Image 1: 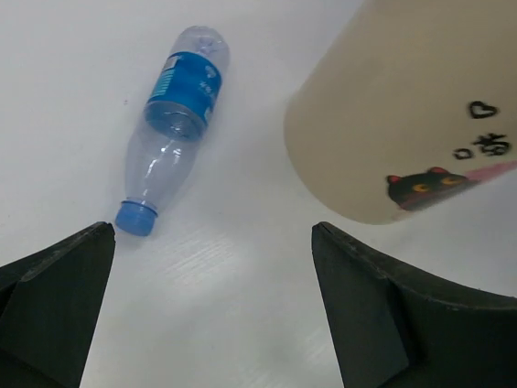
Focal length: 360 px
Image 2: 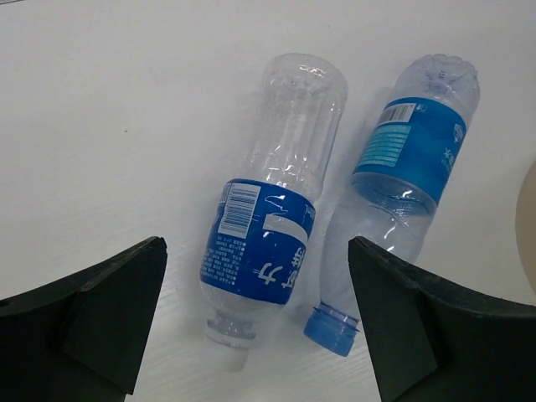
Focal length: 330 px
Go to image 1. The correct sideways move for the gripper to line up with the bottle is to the left.
